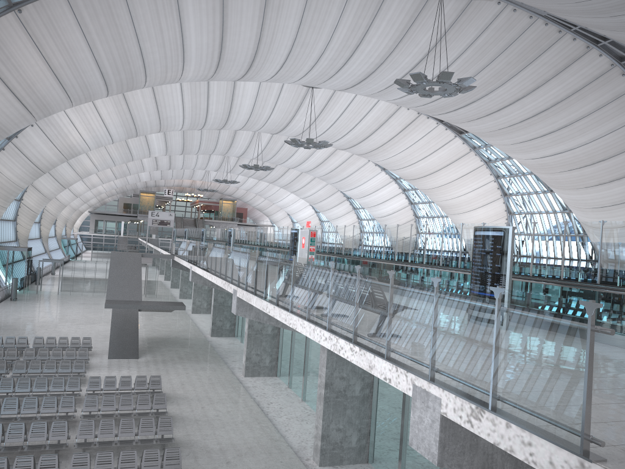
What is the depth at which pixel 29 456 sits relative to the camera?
41.6 feet

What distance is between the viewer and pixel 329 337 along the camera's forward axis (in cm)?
818

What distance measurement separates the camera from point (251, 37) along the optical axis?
93.9 ft

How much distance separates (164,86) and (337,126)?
53.1 ft

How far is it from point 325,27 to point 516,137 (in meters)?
17.9

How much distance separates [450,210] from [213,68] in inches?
1404

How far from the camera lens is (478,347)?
4.81 m

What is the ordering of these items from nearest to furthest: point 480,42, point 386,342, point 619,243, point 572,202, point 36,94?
point 386,342 → point 619,243 → point 36,94 → point 480,42 → point 572,202

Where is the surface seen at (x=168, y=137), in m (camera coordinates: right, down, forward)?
(-16.55, -11.16, 62.06)

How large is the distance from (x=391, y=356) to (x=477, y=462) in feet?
4.67

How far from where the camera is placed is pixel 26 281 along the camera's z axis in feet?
159

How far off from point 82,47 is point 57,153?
69.4 feet

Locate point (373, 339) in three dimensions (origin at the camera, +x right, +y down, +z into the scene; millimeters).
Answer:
(766, 1307, 6758)

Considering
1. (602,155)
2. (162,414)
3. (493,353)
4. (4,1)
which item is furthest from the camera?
(602,155)

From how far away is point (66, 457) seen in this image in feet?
48.6

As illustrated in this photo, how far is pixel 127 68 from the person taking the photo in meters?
28.2

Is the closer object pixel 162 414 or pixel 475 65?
pixel 162 414

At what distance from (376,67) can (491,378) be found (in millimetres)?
30482

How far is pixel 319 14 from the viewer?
91.5 ft

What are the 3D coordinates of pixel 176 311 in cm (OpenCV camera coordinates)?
(-1101, 623, 4367)

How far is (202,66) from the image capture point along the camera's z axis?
101ft

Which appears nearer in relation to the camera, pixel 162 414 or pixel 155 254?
pixel 162 414

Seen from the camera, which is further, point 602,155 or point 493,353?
point 602,155
